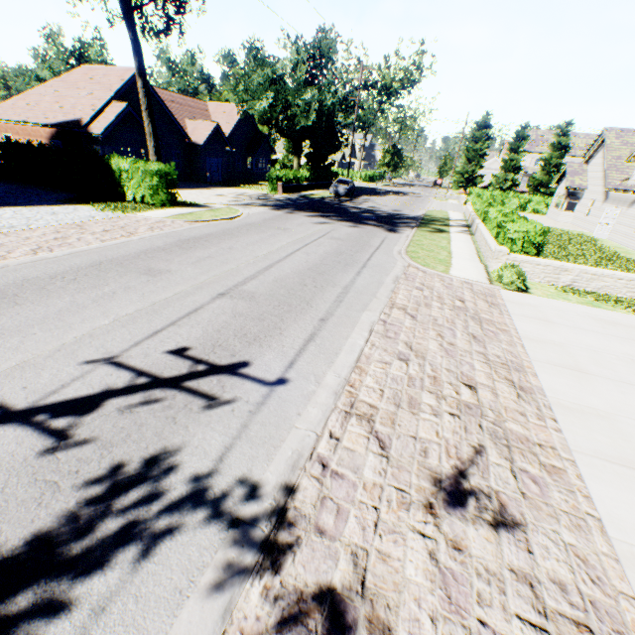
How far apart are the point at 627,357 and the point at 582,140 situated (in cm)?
7881

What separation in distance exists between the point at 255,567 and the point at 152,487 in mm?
1374

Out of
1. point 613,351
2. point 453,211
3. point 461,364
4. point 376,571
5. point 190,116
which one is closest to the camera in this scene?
point 376,571

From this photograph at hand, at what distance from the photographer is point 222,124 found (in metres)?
35.1

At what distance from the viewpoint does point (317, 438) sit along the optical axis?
4.13m

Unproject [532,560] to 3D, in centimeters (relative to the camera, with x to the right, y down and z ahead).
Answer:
(207, 234, 306)

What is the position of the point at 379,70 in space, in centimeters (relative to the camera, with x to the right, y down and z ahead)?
(1027, -4084, 5259)

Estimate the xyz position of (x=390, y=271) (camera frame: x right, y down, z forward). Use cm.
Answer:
(254, -161, 1106)

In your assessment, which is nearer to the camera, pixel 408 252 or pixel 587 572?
pixel 587 572

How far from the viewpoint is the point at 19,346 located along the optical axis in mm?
5238

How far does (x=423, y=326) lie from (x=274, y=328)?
133 inches

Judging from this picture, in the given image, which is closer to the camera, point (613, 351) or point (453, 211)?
point (613, 351)

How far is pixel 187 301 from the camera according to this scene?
7.40 metres

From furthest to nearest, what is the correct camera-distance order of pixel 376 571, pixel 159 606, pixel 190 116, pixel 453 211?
1. pixel 190 116
2. pixel 453 211
3. pixel 376 571
4. pixel 159 606

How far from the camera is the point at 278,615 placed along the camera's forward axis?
98.7 inches

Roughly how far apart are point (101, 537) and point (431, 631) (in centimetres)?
292

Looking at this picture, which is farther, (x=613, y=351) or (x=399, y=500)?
(x=613, y=351)

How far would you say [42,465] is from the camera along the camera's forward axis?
344cm

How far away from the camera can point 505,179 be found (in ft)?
169

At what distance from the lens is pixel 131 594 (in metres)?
2.54

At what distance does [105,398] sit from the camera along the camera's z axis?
4.41 m

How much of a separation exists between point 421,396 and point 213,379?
3289 mm

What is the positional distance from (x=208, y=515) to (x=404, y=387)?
3.36 meters
